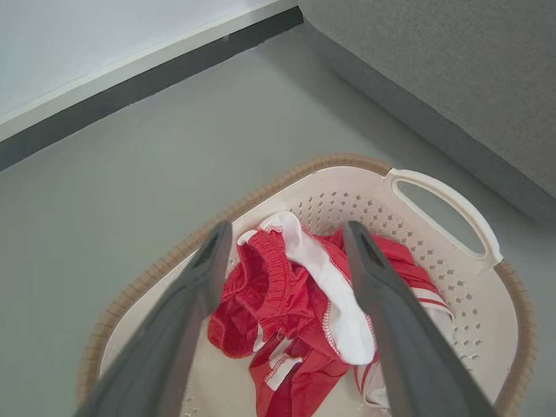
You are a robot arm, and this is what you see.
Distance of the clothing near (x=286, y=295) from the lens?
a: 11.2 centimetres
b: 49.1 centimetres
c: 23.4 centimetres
c

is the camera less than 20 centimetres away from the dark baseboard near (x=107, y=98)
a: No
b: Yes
a

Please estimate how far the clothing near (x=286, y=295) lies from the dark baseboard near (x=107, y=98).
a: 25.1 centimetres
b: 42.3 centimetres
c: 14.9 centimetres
b

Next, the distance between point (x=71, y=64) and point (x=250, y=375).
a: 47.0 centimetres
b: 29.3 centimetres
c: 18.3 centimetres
a

